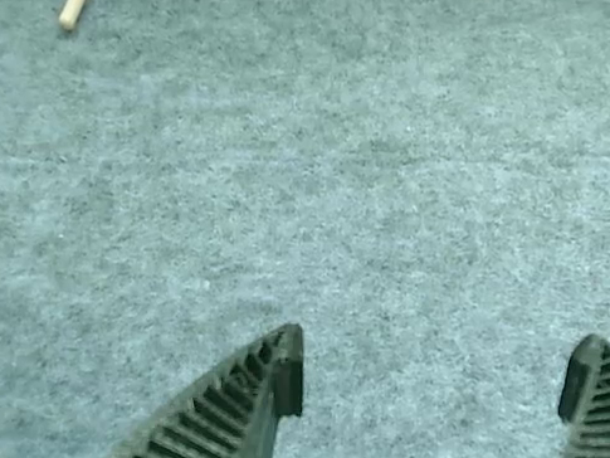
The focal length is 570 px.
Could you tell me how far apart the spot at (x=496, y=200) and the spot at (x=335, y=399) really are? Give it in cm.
9.4 cm.
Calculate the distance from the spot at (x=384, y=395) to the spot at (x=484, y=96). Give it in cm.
12.9 cm.
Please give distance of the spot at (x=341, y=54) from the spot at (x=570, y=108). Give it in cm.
9.6 cm.
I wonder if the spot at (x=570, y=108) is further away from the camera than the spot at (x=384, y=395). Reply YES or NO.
YES.
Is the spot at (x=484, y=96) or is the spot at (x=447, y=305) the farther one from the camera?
The spot at (x=484, y=96).
